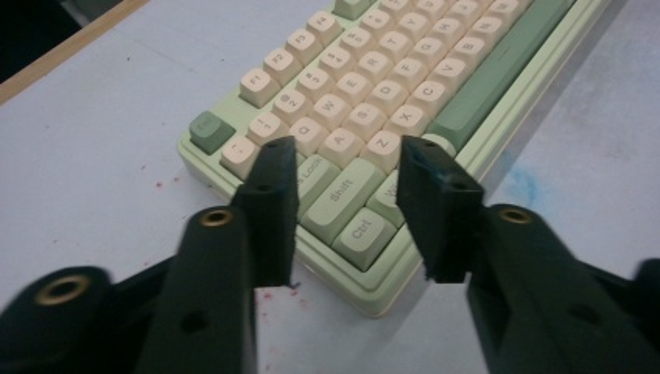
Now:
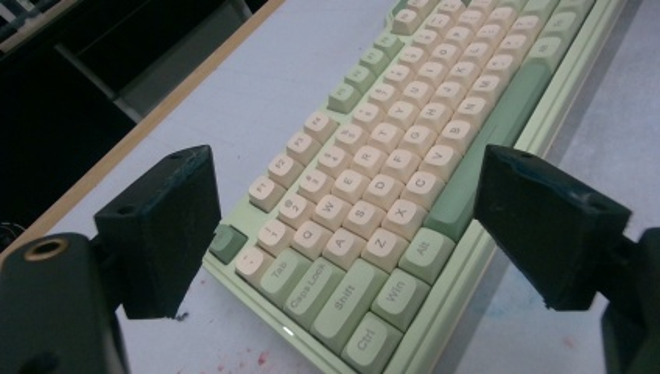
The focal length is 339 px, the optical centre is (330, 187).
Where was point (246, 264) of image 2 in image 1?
[235, 153]
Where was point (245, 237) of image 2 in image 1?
[232, 130]
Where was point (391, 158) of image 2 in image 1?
[399, 65]
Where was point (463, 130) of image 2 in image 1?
[476, 46]
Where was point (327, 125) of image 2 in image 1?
[332, 27]
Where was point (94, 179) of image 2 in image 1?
[43, 70]
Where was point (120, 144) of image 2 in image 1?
[77, 36]
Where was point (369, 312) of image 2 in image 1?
[364, 207]
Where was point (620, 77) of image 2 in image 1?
[627, 23]
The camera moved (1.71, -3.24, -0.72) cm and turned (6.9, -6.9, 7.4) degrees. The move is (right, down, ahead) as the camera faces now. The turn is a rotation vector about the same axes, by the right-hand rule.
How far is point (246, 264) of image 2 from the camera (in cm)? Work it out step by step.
Match in image 1: (235, 153)
Lens distortion: small
Without the rotation = (235, 153) rotated by (-6.9, 6.9, -7.4) degrees = (277, 204)
Parallax in y = 204 - 264 = -60 px
Pixels from centre = 204 - 187 = 17 px
Depth = (focal length × move down - pixels from centre × move ahead) / parallax = (339 × (-3.24) - 17 × (-0.72)) / (-60) = (-1098.36 - (-12.24)) / (-60) = -1086.12 / (-60) = 18.1 cm
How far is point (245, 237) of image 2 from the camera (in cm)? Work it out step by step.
Match in image 1: (232, 130)
Lens distortion: small
Without the rotation = (232, 130) rotated by (-6.9, 6.9, -7.4) degrees = (272, 182)
Parallax in y = 182 - 237 = -55 px
Pixels from centre = 182 - 187 = -5 px
Depth = (focal length × move down - pixels from centre × move ahead) / parallax = (339 × (-3.24) - (-5) × (-0.72)) / (-55) = (-1098.36 - 3.6) / (-55) = -1101.96 / (-55) = 20.0 cm
